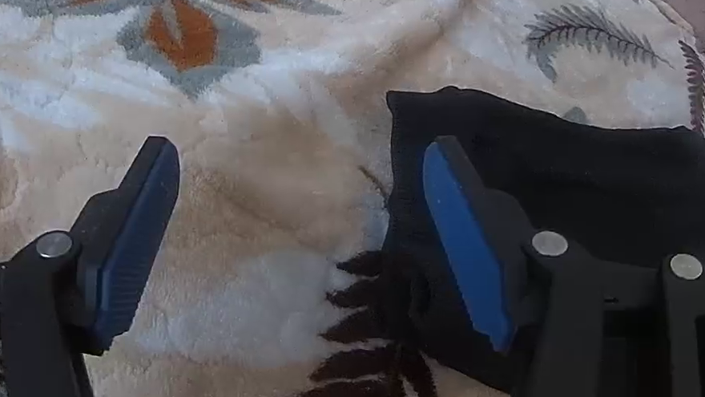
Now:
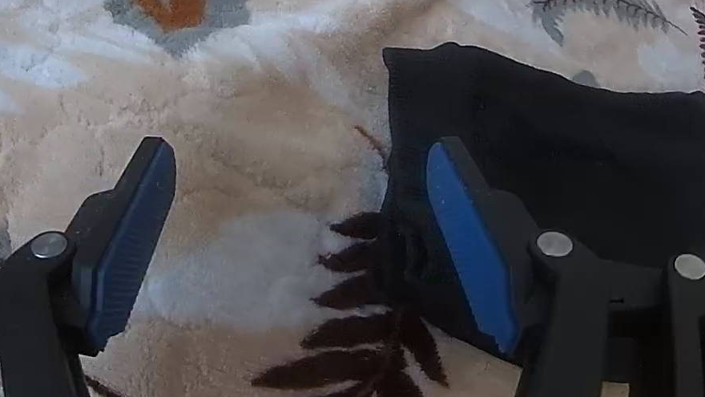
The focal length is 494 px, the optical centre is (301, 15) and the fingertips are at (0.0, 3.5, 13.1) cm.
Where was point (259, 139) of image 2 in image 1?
[272, 182]
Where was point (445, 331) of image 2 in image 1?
[440, 362]
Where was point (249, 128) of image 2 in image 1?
[264, 172]
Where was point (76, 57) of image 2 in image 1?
[91, 96]
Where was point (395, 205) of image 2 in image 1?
[397, 246]
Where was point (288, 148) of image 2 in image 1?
[300, 191]
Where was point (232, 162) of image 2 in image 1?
[248, 205]
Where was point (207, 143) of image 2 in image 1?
[225, 187]
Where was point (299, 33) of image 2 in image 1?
[310, 73]
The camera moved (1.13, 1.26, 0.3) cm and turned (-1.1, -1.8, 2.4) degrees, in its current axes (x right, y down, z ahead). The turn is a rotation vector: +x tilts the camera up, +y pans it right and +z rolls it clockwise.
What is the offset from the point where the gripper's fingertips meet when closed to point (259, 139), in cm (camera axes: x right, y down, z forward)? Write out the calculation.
In image 1: (272, 182)
Lens distortion: small
Corrected for the turn = (272, 182) rotated by (1.1, 1.8, -2.4) degrees = (294, 172)
Parallax in x = 294 - 259 = 35 px
Pixels from centre = 294 - 301 = -7 px
Depth = (focal length * move right - pixels from centre * move ahead) / parallax = (494 * 1.13 - (-7) * 0.3) / 35 = (558.22 - (-2.1)) / 35 = 560.32 / 35 = 16.0 cm
Right of the camera = (x - centre x) * depth / focal length = (259 - 301) * 16.0 / 494 = -1.4 cm
Down from the camera = (y - centre y) * depth / focal length = (139 - 15) * 16.0 / 494 = 4.0 cm
Offset = (right, down, depth) - fingertips = (-1.4, 4.0, 16.0) - (0.0, 3.5, 13.1) = (-1.4, 0.5, 2.9) cm
Between the fingers? no
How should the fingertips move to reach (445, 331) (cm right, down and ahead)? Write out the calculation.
In image 1: (440, 362)
Lens distortion: too large to triangulate
Depth by eye ≈ 13.9 cm
Right of the camera ≈ 4.9 cm
Down from the camera ≈ 10.8 cm
Offset = (right, down, depth) - fingertips = (4.9, 10.8, 13.9) - (0.0, 3.5, 13.1) = (4.9, 7.3, 0.8) cm
Between the fingers? no
